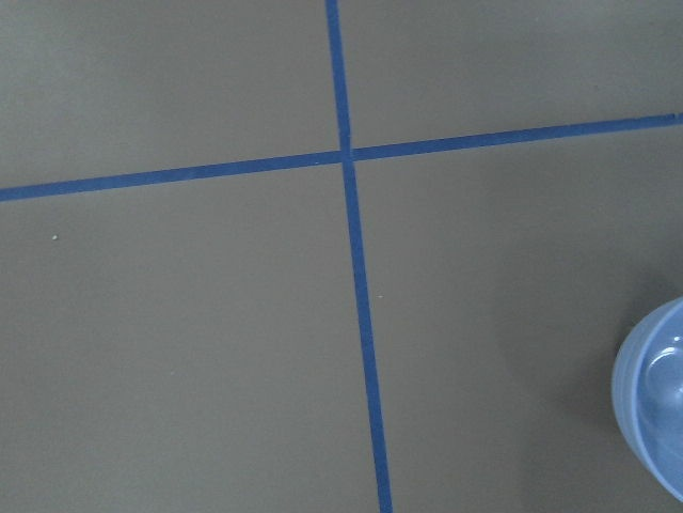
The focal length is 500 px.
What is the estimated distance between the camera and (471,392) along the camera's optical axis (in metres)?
0.376

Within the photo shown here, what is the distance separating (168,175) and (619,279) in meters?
0.357

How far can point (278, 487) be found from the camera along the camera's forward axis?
0.368 meters

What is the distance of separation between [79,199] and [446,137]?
28.6 cm

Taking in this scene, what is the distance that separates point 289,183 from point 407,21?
158mm

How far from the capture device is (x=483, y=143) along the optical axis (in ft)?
1.271

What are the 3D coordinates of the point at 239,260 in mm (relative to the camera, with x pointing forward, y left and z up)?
(378, 78, -1)

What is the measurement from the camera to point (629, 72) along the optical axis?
0.393 metres

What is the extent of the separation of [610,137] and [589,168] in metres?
0.031

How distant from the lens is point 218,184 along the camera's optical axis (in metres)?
0.381

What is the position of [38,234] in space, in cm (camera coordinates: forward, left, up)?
(37.6, 23.0, 1.9)

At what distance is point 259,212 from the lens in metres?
0.381

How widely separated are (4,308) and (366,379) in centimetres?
27.8

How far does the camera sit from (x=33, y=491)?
0.365 metres

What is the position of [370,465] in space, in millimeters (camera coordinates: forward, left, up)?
(371, -22, -154)

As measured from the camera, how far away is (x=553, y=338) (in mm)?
379

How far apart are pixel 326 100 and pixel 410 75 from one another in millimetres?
69

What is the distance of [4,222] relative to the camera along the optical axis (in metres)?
0.377
